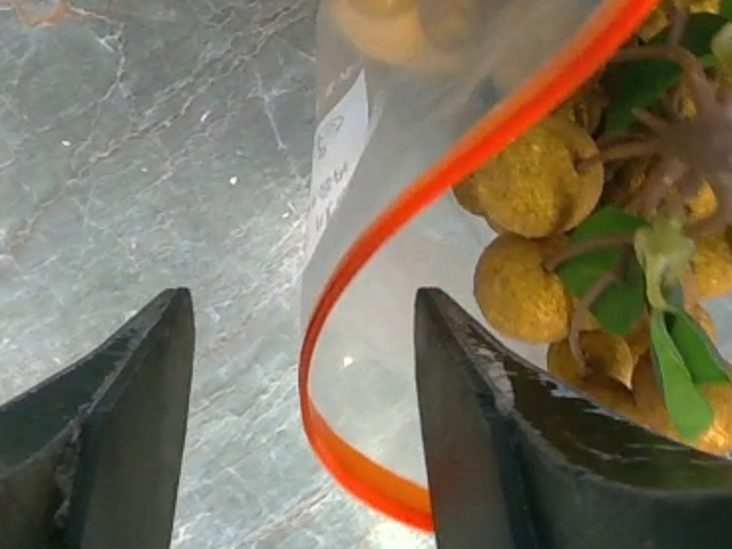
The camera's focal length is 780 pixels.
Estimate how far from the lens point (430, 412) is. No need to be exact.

Along the camera's viewing axis, point (430, 412) is 13 cm out.

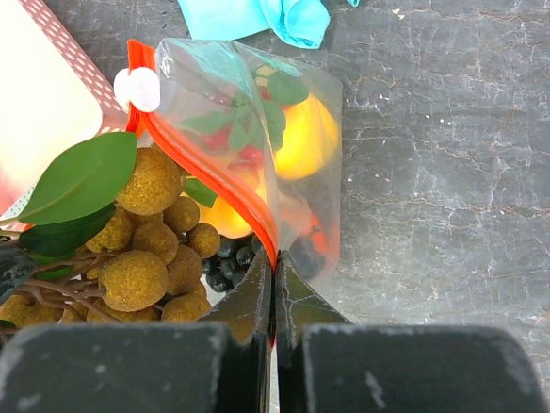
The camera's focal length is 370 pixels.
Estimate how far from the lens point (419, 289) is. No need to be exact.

Along the camera's viewing axis, point (419, 289) is 36 cm out.

